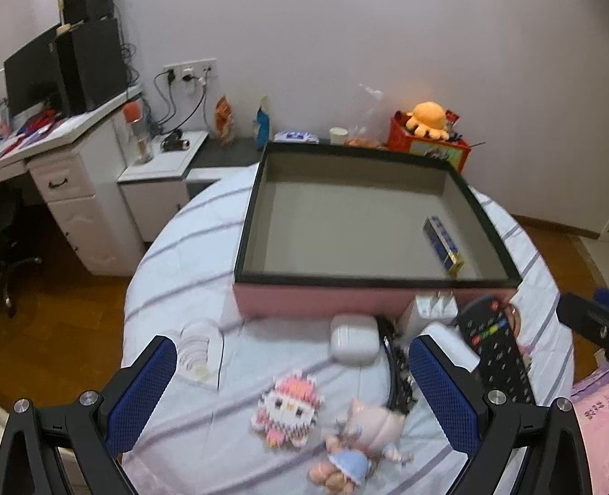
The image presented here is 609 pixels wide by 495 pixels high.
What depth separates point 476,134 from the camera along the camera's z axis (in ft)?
3.812

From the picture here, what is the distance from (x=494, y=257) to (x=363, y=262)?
0.159m

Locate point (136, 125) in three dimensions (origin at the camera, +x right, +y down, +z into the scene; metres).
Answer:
(-0.631, -0.474, 0.854)

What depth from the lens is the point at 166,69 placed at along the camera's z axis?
0.935m

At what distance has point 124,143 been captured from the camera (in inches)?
35.40

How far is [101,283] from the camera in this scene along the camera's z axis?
1.078 metres

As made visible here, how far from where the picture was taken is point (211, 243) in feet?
0.998

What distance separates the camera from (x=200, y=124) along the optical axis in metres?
1.148

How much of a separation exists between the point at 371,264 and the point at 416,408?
6.18 inches

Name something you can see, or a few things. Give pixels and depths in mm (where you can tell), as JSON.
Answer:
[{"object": "white earbud case", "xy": [353, 343], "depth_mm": 218}, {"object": "white desk", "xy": [45, 146]}, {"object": "small doll", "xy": [355, 449], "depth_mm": 153}, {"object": "office chair", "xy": [1, 267]}, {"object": "slim blue-and-gold box", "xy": [441, 243], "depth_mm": 302}]

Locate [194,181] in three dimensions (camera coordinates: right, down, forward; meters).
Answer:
(-0.401, -0.247, 0.955)

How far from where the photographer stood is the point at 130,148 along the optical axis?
0.924 metres

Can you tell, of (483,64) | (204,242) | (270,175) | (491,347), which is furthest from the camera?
(483,64)

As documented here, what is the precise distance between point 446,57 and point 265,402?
1.367 m

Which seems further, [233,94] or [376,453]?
[233,94]

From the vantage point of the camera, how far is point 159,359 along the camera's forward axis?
8.7cm

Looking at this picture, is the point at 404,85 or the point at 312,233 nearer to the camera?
the point at 312,233

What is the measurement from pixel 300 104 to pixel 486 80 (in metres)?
0.925
